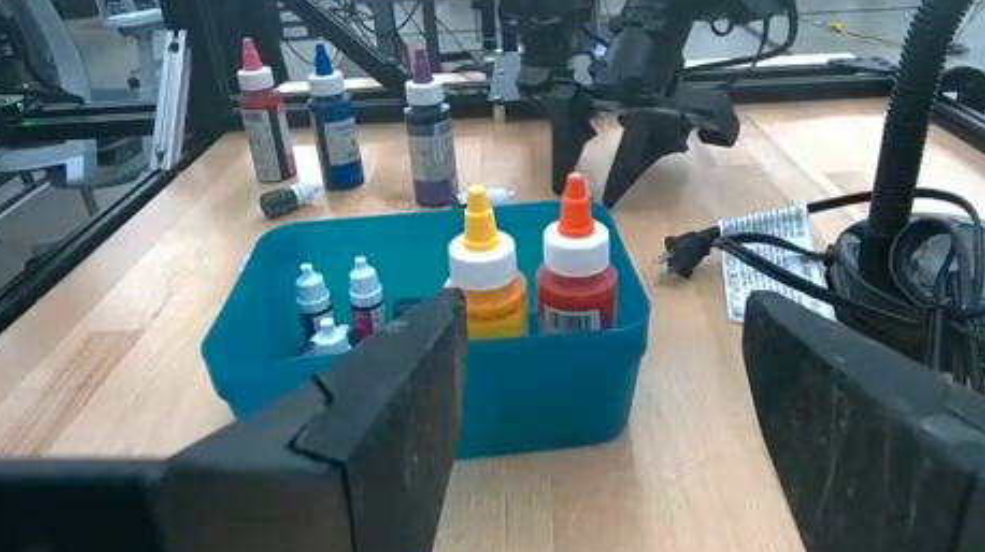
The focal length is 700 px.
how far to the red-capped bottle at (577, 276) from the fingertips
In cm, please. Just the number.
16.7
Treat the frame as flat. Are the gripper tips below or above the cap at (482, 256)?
below
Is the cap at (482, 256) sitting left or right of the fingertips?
left
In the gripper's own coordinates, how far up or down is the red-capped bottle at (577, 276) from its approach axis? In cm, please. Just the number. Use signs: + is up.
-5.9
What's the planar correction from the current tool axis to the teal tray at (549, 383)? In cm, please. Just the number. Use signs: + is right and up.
-0.8, -10.1
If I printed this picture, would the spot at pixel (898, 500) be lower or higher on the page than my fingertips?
lower
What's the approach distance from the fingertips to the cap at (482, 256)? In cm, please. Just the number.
15.3
